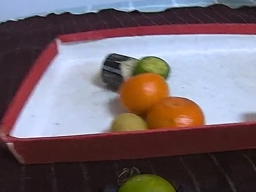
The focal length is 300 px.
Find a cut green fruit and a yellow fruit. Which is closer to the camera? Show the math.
Cut green fruit: pixel (152, 66), depth ≈ 27.7 cm
Yellow fruit: pixel (128, 122), depth ≈ 21.7 cm
Depths: 21.7 < 27.7
Closer to the camera: yellow fruit
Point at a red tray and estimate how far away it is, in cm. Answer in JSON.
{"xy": [190, 140], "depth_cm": 20.9}
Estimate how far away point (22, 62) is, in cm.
38.3
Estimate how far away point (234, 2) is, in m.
0.587
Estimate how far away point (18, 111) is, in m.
0.239
